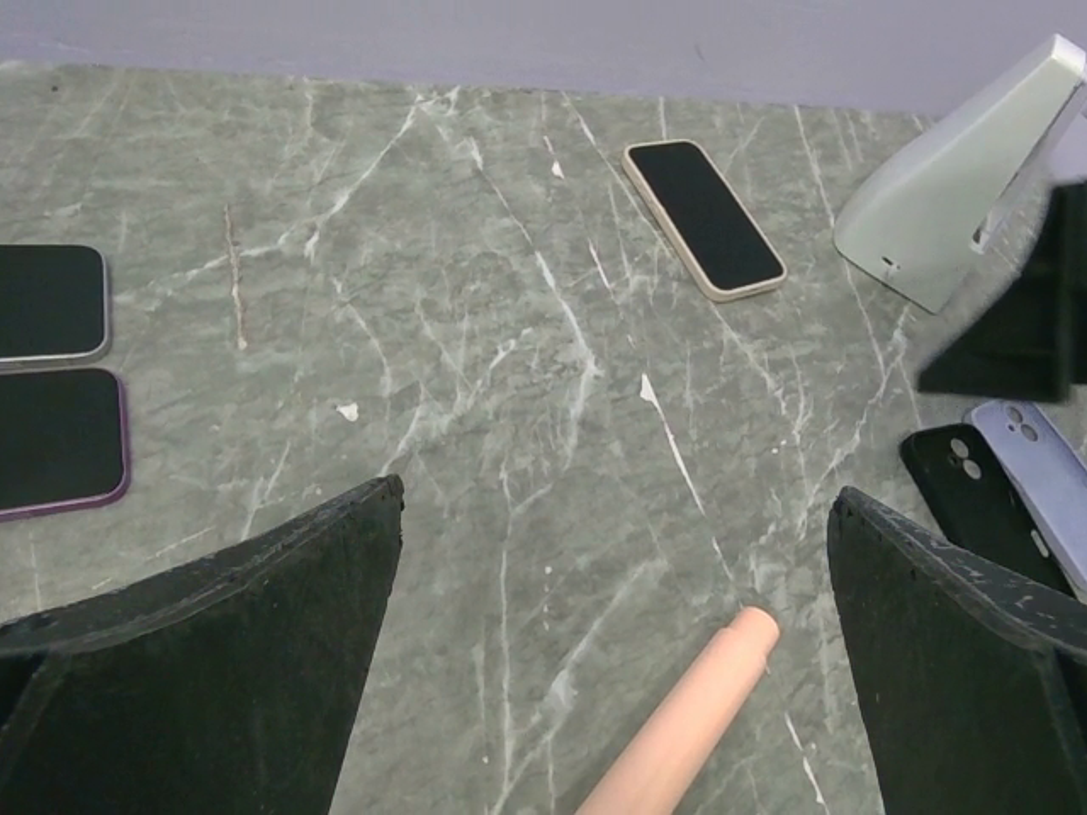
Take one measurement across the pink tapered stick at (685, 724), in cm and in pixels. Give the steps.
Actual span ≈ 3.1 cm
Edge pixels: (660, 705), (714, 746)
Apparent span = √((714 − 660)² + (746 − 705)²) = 68 px
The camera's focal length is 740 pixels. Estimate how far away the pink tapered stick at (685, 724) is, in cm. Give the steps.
Depth = focal length × actual span ÷ apparent span = 740 × 3.1 ÷ 68 = 33.7 cm
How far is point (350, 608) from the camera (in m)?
0.123
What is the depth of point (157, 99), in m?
0.451
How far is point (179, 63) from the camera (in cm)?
46.8
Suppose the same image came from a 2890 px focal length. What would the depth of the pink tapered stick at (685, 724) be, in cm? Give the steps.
Depth = focal length × actual span ÷ apparent span = 2890 × 3.1 ÷ 68 = 131.8 cm
